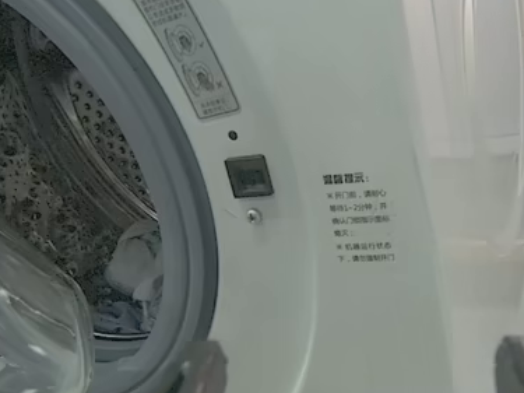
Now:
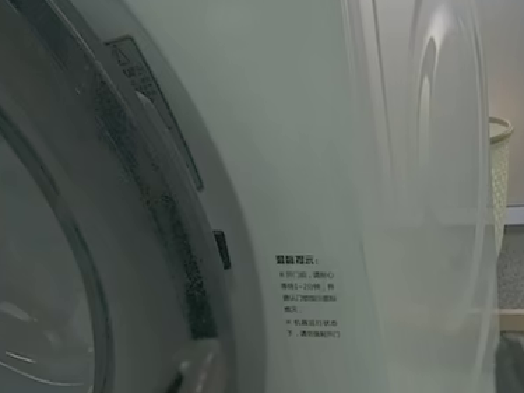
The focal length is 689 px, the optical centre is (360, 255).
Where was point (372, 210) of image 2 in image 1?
[421, 123]
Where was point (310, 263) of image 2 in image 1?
[361, 182]
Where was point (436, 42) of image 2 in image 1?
out of view
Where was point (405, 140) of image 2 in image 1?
[450, 49]
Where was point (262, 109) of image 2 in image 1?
[297, 19]
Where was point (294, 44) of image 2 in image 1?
out of view
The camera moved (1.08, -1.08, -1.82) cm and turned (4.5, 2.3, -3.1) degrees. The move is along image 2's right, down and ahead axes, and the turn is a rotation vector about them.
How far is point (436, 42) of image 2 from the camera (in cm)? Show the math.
In image 1: out of view, so can't triangulate
Depth ≈ 43.3 cm
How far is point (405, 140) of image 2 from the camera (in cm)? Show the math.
In image 1: (450, 49)
Lens distortion: small
Without the rotation = (450, 49) rotated by (-4.5, -2.3, 3.1) degrees = (430, 112)
Shift in y = 112 − 140 = -28 px
Pixels from centre = 112 − 255 = -143 px
Depth = (focal length × move down − pixels from centre × move ahead) ÷ shift = (689 × (-1.08) − (-143) × (-1.82)) ÷ (-28) = (-744.12 − 260.26) ÷ (-28) = -1004.38 ÷ (-28) = 35.9 cm
